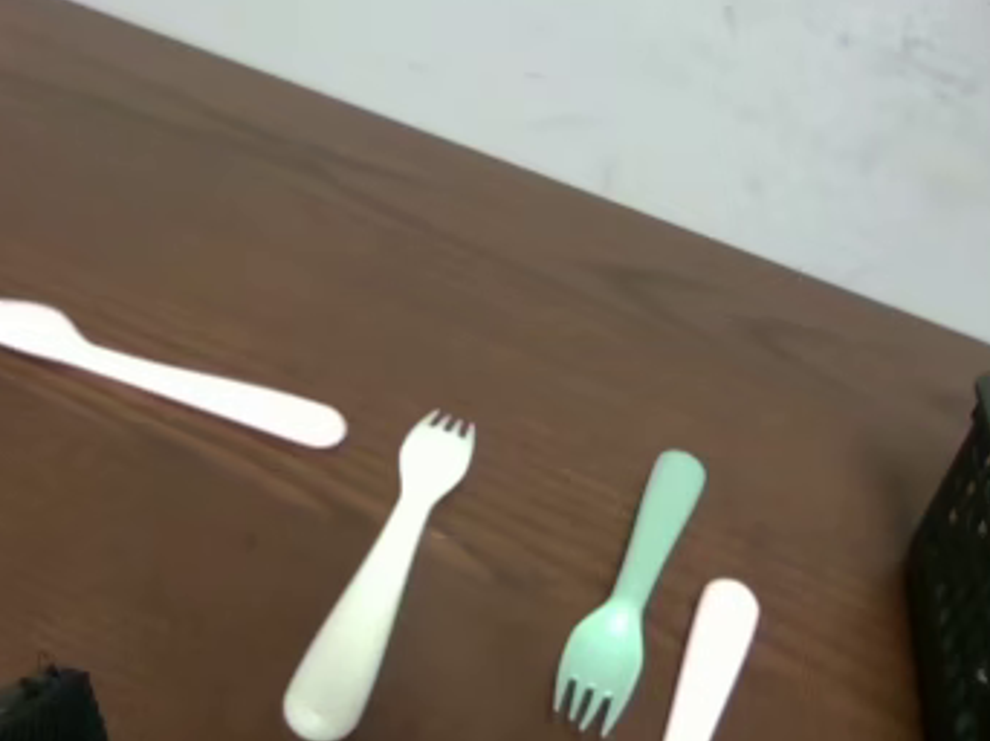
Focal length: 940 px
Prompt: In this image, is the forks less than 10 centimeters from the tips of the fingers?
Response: No.

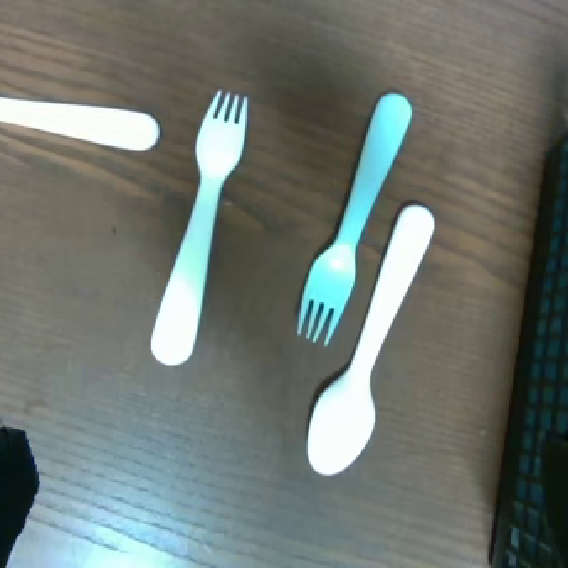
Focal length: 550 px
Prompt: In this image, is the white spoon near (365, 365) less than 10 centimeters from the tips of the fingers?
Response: No.

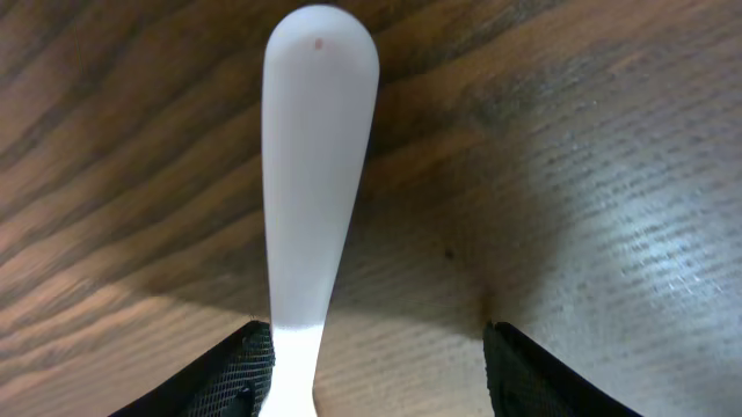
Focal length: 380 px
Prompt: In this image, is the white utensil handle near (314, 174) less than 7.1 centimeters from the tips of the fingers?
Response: Yes.

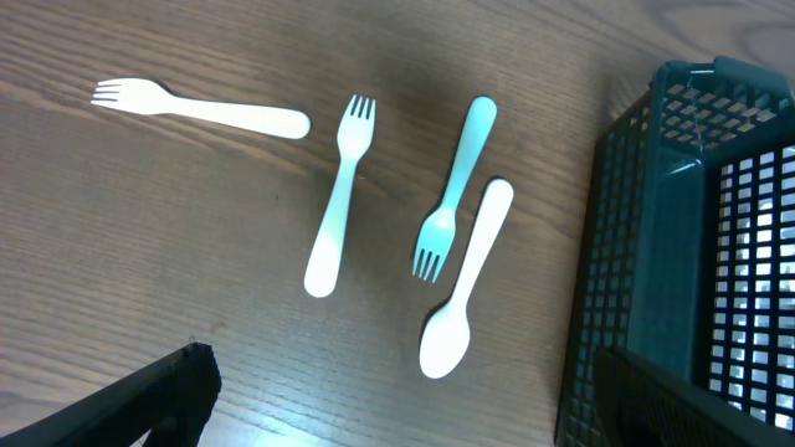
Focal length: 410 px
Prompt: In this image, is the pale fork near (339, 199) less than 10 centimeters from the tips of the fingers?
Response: No.

